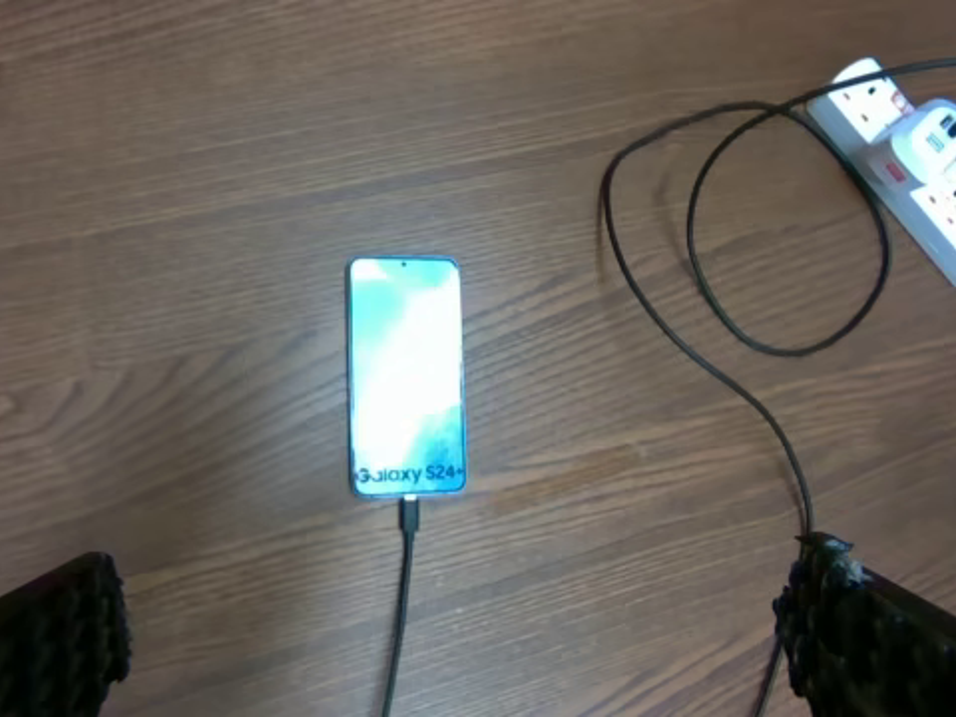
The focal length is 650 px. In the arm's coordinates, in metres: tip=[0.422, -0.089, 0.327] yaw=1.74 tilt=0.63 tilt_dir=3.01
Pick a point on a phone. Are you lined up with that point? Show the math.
Phone: pixel (409, 451)
Where the gripper would land if it went straight down: (321, 480)
Offset right in the picture ≈ 0.056 m
Offset up in the picture ≈ 0.020 m
Picture right, in the arm's axes = (cos(yaw), sin(yaw)) = (cos(1.74), sin(1.74)) = (-0.168, 0.986)
Picture up, in the arm's axes = (-sin(yaw), cos(yaw)) = (-0.986, -0.168)
Move = offset right × picture right + offset up × picture up = 0.056 × (-0.168, 0.986) + 0.020 × (-0.986, -0.168) = (-0.029, 0.052) m
Goal = tip + move = (0.422, -0.089) + (-0.029, 0.052) = (0.393, -0.037) m
Length of the move = √((-0.029)² + 0.052²) = 0.060 m
Lined up (within 0.02 m)? 0.060 ≥ 0.02, so no
